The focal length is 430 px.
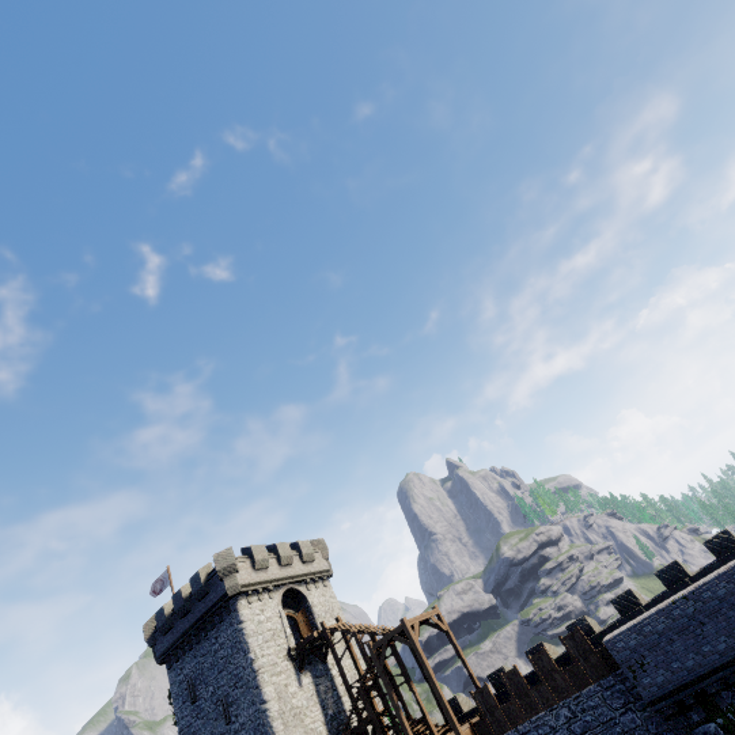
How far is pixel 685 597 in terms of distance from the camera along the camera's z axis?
60.4 feet

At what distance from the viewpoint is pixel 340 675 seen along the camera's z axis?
2891cm

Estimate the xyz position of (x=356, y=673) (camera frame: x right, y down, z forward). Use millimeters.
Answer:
(-859, 23280, 32670)

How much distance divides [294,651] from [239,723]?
4990mm

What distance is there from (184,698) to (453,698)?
19.4 meters

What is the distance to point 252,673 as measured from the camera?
27883 millimetres

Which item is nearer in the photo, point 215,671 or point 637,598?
point 637,598

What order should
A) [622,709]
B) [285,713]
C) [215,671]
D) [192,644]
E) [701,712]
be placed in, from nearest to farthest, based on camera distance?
[701,712]
[622,709]
[285,713]
[215,671]
[192,644]

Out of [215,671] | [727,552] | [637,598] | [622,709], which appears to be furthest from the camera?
[215,671]

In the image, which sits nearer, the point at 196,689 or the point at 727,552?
the point at 727,552

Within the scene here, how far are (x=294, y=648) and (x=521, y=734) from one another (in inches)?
614

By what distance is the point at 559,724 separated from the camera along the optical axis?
66.9 ft

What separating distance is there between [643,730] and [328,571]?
24.9 meters

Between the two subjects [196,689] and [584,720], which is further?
[196,689]

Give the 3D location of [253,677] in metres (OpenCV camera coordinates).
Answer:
(-7.41, 19.99, 27.74)

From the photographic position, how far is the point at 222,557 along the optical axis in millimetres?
31314

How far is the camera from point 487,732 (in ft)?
72.4

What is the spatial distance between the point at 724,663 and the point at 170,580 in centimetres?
3784

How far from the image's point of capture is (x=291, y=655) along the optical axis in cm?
2964

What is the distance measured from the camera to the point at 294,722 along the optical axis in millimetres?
26581

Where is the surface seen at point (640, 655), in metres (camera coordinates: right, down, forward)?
(12.09, 12.73, 18.85)

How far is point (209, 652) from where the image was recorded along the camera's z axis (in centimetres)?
3063

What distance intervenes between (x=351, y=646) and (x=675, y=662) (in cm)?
2065
